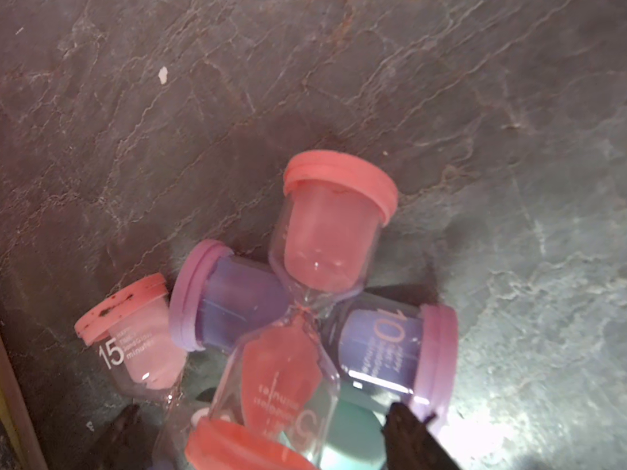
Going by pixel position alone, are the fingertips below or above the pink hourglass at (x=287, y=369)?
below

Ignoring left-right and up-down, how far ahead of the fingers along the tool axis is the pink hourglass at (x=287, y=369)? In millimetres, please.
24 mm

